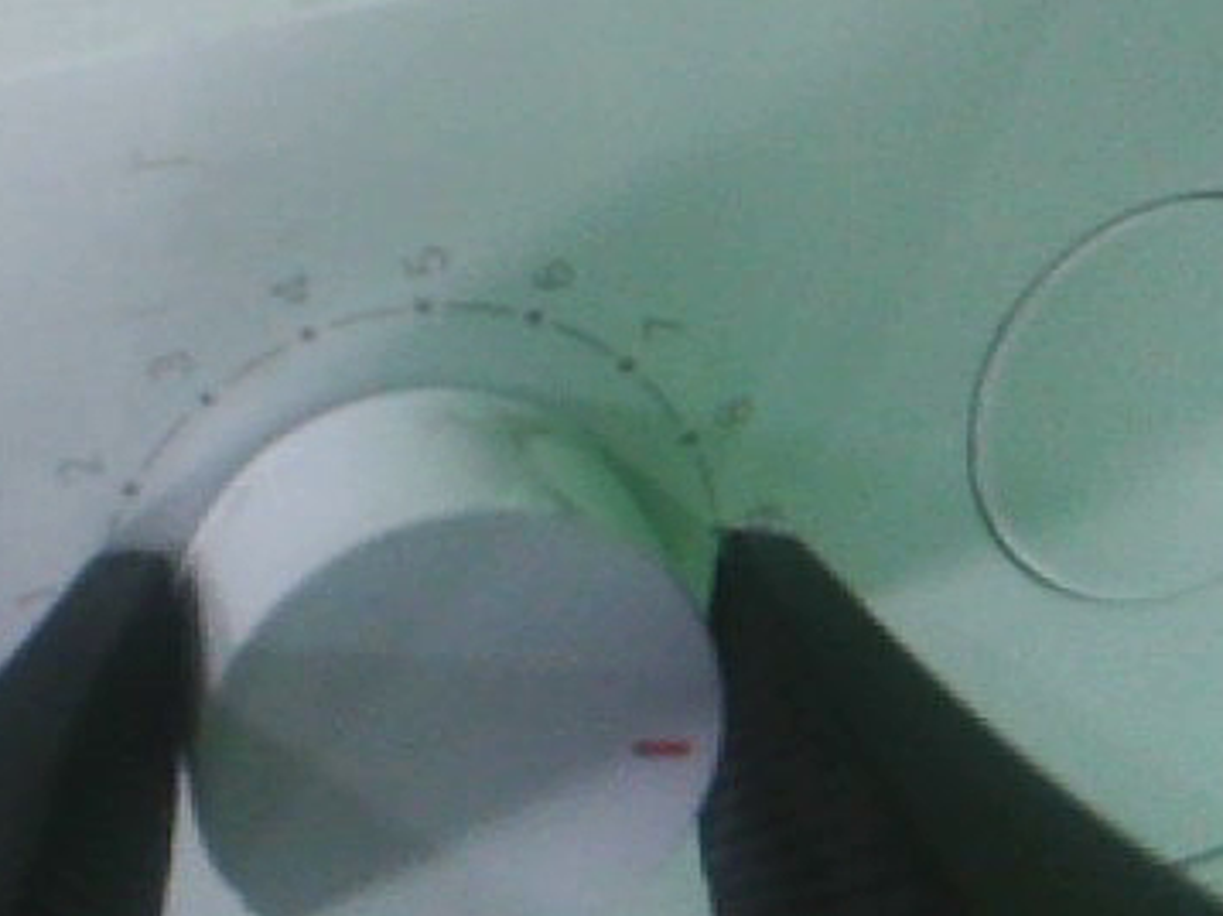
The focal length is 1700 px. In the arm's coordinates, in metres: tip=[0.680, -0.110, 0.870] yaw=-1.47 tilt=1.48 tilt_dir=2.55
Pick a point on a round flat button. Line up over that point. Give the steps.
Round flat button: pixel (1166, 398)
Spot straight below the gripper: (416, 681)
Offset right in the image ≈ -0.013 m (measured in the arm's xy plane; from this camera angle, the point appears right of the landing spot)
Offset up in the image ≈ -0.002 m
Image right, in the arm's axes = (cos(yaw), sin(yaw)) = (cos(-1.47), sin(-1.47)) = (0.101, -0.995)
Image up, in the arm's axes = (-sin(yaw), cos(yaw)) = (0.995, 0.101)
Move = offset right · image right + offset up · image up = -0.013 · (0.101, -0.995) + (-0.002) · (0.995, 0.101) = (-0.003, 0.013) m
Goal = tip + move = (0.680, -0.110) + (-0.003, 0.013) = (0.677, -0.097) m
Length of the move = √((-0.003)² + 0.013²) = 0.013 m
Lined up already (within 0.02 m)? 0.013 < 0.02, so yes
